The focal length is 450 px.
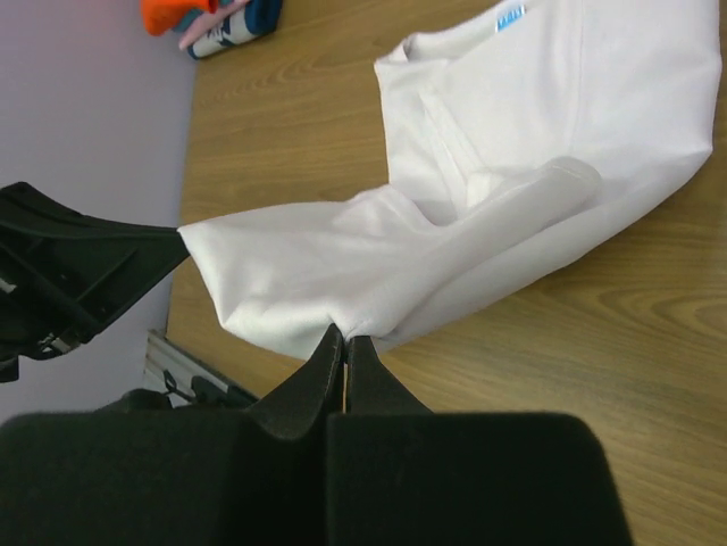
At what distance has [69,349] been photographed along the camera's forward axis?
26.9cm

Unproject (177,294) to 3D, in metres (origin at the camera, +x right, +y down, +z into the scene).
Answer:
(-0.303, 0.030, 0.713)

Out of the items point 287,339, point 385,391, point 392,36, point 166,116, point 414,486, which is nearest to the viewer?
point 414,486

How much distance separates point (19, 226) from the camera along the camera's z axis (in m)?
0.250

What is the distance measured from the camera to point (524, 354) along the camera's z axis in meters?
0.312

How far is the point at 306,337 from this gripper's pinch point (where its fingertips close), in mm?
22

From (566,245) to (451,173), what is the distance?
0.135m

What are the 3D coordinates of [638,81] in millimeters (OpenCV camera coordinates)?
(160, -114, 259)

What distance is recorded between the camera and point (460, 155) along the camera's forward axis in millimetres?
334

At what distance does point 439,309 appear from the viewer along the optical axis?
176mm

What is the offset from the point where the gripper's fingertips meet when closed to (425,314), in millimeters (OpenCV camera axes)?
(29, -5, 22)

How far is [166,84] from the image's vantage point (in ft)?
2.419

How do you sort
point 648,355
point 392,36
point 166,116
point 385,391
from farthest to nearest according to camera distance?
point 166,116 > point 392,36 > point 648,355 > point 385,391

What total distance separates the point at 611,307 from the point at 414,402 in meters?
0.238

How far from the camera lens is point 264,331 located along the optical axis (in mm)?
176

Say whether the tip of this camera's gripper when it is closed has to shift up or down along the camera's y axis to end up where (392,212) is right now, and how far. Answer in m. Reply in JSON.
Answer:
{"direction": "up", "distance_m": 0.064}

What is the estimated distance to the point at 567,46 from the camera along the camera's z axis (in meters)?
0.294

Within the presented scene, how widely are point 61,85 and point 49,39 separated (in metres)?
0.061

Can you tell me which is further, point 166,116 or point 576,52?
point 166,116

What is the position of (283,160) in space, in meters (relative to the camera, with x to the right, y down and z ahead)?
(-0.098, -0.135, 0.525)

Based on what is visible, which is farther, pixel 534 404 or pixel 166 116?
pixel 166 116

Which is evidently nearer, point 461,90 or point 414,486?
point 414,486

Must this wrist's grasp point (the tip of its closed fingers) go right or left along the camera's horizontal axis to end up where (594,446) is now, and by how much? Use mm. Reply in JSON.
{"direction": "right", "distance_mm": 23}

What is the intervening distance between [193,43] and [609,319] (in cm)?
67.3

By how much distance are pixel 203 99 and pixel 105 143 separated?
17.1 centimetres

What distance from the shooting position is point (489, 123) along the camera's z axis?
1.068 ft

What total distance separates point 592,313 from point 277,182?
37.8 cm
